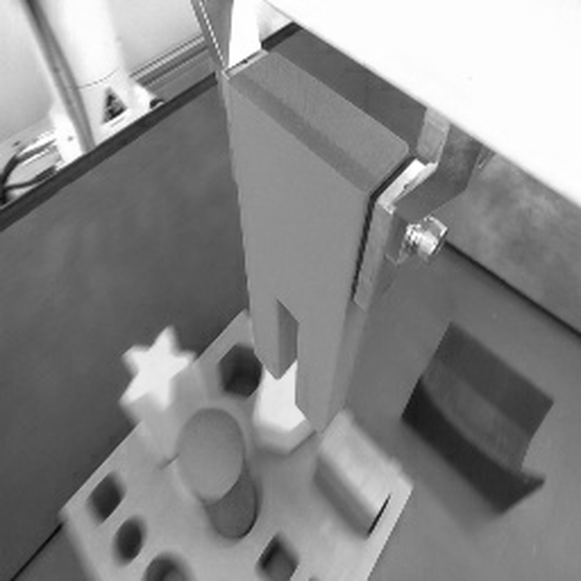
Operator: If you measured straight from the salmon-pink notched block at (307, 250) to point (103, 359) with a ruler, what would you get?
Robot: 0.313 m
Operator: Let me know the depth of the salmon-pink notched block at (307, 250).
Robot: 0.150 m
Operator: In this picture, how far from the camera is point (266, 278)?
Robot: 0.191 m
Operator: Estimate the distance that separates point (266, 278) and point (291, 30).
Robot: 0.418 m
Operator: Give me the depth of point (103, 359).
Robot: 0.378 m
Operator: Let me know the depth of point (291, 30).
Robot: 0.505 m
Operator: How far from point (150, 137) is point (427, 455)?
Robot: 0.408 m
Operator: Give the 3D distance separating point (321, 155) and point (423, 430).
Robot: 0.337 m
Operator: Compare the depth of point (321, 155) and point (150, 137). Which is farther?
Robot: point (150, 137)
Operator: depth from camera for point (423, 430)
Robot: 0.387 m
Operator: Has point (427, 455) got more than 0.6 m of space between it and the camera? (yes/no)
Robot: no
